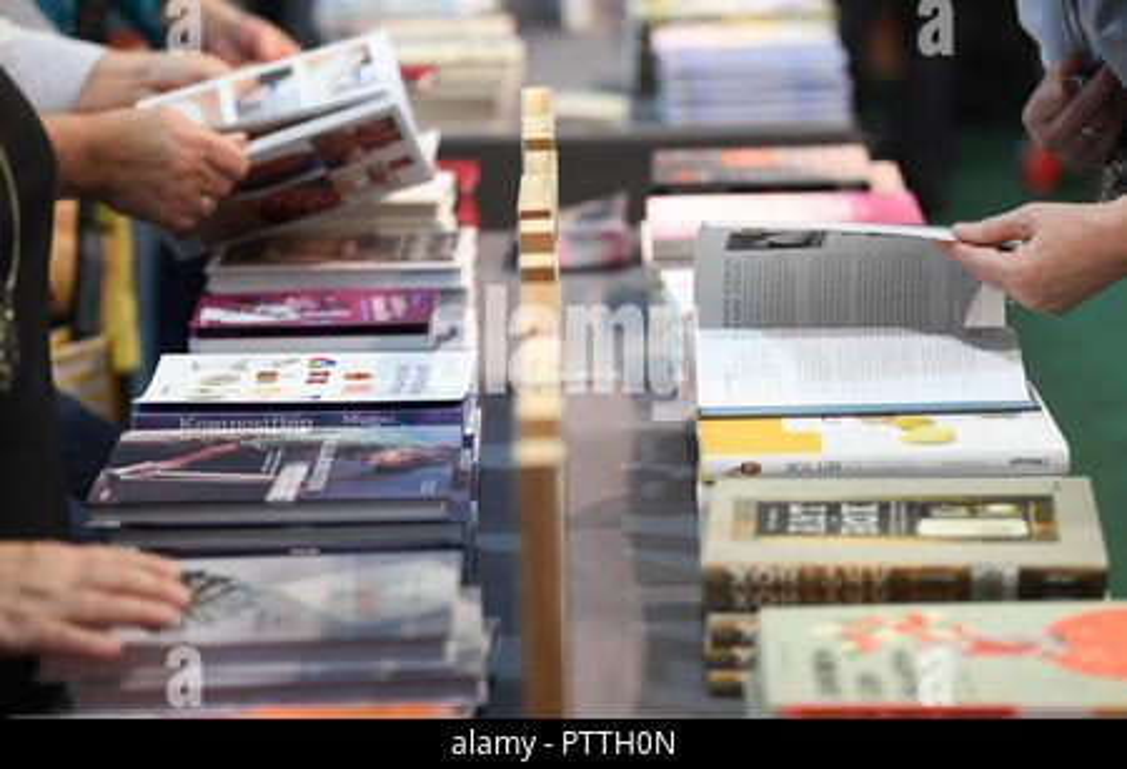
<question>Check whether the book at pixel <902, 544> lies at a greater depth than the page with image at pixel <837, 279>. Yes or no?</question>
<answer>No</answer>
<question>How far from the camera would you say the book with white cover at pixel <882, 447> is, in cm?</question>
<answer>144 centimetres</answer>
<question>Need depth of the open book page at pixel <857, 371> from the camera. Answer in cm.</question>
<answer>153 centimetres</answer>
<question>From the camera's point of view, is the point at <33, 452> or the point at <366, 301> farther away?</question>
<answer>The point at <366, 301></answer>
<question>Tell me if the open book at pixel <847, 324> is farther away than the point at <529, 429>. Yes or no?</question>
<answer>Yes</answer>
